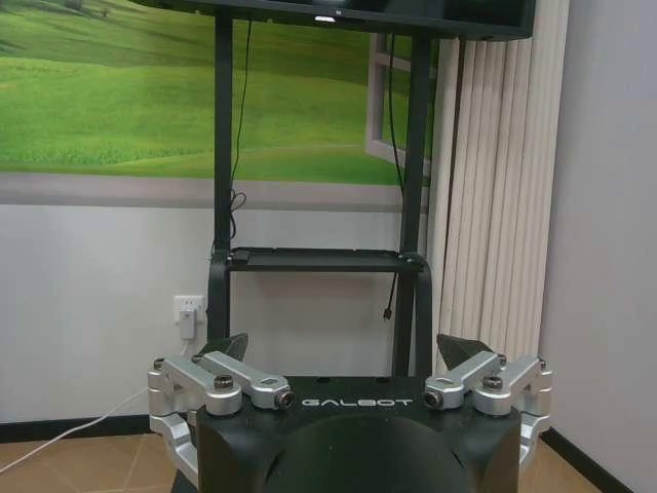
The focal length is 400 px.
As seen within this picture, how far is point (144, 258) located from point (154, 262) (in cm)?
3.0

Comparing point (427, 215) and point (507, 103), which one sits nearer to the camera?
point (507, 103)

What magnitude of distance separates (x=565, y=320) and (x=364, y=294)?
598mm

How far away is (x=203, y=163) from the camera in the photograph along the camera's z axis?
44.43 inches

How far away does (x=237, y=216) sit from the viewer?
3.845ft

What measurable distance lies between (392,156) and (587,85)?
56.1cm

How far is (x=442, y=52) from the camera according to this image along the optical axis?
1.135m

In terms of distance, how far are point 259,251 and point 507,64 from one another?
2.834ft

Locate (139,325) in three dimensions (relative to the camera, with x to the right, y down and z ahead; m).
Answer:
(-0.539, 0.217, 1.168)

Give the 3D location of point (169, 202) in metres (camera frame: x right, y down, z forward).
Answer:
(-0.434, -0.135, 1.128)

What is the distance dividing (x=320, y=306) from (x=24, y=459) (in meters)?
0.910

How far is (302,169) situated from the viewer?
3.880 ft

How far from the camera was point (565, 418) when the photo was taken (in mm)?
1191

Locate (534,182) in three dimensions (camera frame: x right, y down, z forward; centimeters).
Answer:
(61.3, -20.0, 116.7)

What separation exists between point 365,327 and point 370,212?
373mm

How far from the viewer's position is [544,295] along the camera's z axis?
1261 mm

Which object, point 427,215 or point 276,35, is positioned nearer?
point 276,35

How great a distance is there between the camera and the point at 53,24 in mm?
1005

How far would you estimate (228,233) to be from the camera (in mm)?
1047

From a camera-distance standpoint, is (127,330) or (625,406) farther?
(127,330)

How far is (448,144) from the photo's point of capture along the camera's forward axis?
43.94 inches
